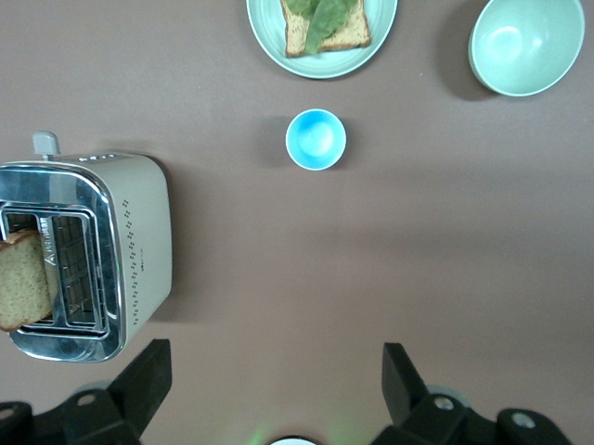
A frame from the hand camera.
**Looking at the image, how far left or right of the fingertips is the toaster at [97, 208]? Roughly is fine.**
21 centimetres to the left

**How much does the wrist need to advance for the fingertips to be even with the toaster at [97, 208]? Roughly is fine.**
~23 centimetres

**Per the end effector's camera, does it need to go up or down to point at the toaster at [97, 208]?**
Up

